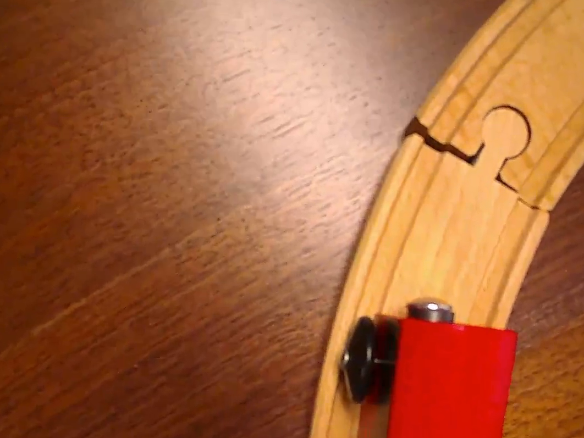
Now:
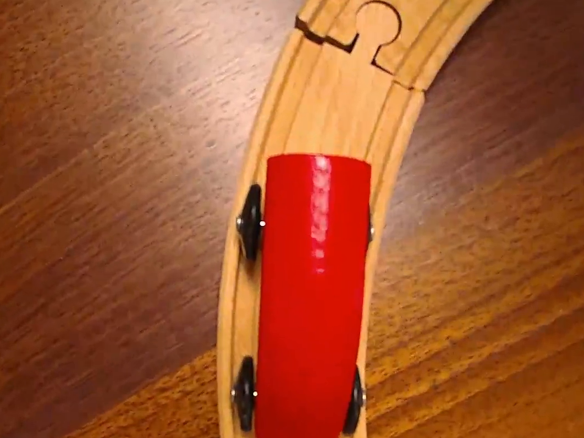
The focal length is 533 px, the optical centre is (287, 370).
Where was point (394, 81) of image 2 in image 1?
[518, 199]
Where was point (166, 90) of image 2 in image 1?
[260, 188]
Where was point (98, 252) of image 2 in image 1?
[176, 362]
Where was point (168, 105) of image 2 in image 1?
[261, 204]
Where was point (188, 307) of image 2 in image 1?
[271, 426]
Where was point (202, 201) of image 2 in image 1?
[293, 314]
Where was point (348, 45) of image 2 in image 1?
[471, 156]
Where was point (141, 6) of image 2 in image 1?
[234, 87]
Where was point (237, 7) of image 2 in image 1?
[343, 95]
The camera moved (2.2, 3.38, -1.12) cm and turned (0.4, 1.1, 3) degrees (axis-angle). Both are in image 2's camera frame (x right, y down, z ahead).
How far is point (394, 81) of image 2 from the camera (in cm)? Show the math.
Same point in image 1: (518, 199)
Lens distortion: too large to triangulate
Depth by eye: about 13.6 cm
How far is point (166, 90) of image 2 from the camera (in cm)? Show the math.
Same point in image 1: (260, 188)
Lens distortion: too large to triangulate
Depth by eye: about 14.3 cm
